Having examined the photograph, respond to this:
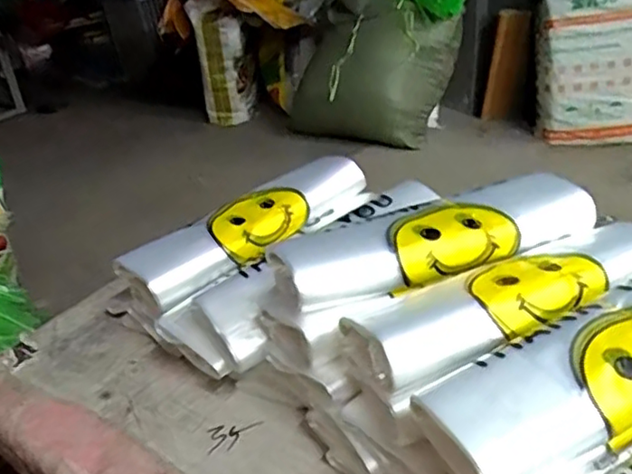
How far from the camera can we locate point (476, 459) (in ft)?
1.247

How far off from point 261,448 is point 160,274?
209 mm

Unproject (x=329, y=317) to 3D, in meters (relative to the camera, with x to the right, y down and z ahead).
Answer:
(0.011, 0.067, 0.523)

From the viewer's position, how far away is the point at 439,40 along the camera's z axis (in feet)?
7.912

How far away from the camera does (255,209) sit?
0.725 metres

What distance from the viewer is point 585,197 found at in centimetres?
61.6

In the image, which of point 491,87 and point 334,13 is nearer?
point 334,13

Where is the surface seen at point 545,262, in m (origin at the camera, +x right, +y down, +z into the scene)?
(0.191, 0.021, 0.523)

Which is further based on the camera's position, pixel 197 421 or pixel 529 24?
pixel 529 24

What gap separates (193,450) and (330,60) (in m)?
2.148

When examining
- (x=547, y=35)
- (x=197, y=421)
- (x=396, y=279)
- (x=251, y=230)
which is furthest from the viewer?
(x=547, y=35)

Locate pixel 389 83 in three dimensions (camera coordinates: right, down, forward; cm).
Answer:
(29.0, -60.7, 248.7)

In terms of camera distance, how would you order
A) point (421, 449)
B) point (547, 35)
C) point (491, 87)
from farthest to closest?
point (491, 87) > point (547, 35) > point (421, 449)

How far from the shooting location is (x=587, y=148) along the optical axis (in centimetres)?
261.1

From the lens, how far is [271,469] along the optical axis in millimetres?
564

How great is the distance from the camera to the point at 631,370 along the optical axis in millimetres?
404

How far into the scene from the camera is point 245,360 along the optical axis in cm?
58.0

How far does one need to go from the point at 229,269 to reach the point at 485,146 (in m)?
2.192

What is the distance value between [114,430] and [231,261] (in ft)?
0.680

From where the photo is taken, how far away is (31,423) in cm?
64.3

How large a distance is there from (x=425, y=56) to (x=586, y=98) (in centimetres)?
69.8

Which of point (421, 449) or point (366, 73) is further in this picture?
point (366, 73)

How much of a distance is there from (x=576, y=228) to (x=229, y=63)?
2434 millimetres
